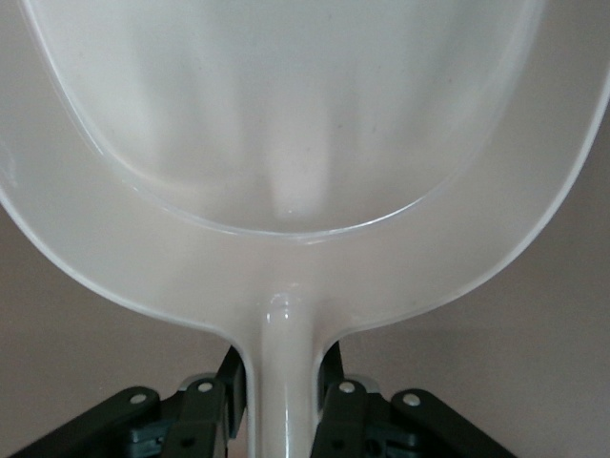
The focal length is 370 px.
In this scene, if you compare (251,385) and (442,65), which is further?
(442,65)

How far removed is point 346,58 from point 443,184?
7.2 cm

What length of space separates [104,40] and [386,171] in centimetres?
13.0

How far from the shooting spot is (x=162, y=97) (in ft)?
0.51

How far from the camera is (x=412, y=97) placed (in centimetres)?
16.0

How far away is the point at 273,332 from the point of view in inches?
5.63

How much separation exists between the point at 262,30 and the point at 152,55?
0.05 meters

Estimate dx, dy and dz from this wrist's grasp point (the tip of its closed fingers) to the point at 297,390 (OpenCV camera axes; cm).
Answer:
(0.7, -0.5, -3.0)

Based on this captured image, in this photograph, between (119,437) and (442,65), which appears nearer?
(119,437)

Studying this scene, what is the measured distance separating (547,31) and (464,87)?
3.4 cm

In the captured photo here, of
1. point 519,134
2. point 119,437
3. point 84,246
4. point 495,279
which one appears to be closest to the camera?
point 119,437

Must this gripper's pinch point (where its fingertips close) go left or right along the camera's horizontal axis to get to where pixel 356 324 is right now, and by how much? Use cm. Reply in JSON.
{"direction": "right", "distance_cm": 2.9}

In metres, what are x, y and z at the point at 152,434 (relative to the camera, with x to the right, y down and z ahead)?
(-0.045, 0.058, 0.106)

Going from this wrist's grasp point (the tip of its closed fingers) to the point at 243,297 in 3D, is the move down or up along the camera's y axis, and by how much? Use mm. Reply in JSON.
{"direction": "up", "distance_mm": 36}

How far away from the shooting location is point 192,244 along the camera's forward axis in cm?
16.4

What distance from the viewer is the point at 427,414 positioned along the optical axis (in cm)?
10.2

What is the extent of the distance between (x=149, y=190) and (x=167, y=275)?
4.4cm

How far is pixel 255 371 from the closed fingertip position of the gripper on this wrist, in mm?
32

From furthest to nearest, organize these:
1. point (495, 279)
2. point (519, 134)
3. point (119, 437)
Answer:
point (495, 279) → point (519, 134) → point (119, 437)

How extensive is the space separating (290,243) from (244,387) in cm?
6.7

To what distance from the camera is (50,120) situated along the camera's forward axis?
0.14 meters

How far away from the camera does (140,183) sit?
16.6cm

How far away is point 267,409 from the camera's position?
131 millimetres

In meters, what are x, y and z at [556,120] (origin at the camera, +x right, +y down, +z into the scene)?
(0.098, -0.044, 0.145)

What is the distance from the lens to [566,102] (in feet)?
0.47

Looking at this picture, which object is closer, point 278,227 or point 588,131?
point 588,131

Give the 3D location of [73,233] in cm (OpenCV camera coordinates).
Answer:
(-8.4, 0.0, 13.1)
